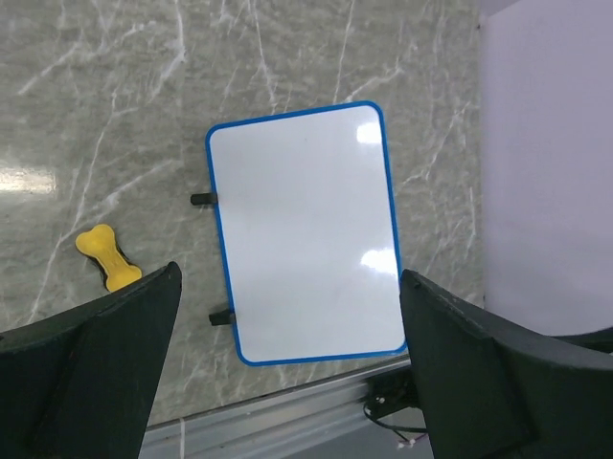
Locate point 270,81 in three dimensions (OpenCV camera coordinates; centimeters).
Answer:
(-4.8, -20.9, 52.0)

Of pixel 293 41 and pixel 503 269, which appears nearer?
pixel 293 41

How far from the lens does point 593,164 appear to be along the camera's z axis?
66.6 centimetres

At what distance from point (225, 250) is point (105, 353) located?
36.8 cm

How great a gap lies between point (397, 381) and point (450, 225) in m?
0.315

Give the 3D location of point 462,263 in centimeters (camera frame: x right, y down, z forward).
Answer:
(31.8, 6.4, 75.7)

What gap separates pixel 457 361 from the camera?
0.316 feet

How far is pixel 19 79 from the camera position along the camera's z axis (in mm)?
366

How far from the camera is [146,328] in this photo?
11.7 cm

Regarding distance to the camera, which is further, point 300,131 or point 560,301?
point 560,301

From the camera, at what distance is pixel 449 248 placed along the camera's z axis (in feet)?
2.413

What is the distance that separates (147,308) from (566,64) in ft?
2.843

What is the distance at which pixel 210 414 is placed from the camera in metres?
0.469

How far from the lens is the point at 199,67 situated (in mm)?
465

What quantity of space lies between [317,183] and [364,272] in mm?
118

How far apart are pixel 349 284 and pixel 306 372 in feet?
0.596

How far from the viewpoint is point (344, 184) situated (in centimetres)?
42.7

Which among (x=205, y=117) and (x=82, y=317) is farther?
(x=205, y=117)

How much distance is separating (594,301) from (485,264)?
0.199 meters

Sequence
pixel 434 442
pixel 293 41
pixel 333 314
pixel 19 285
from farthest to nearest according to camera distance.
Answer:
pixel 293 41
pixel 333 314
pixel 19 285
pixel 434 442

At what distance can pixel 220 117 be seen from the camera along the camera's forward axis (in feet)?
1.572

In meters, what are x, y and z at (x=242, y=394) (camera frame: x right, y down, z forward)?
(-0.082, 0.215, 0.493)

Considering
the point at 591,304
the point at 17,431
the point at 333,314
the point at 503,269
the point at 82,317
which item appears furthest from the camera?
the point at 503,269
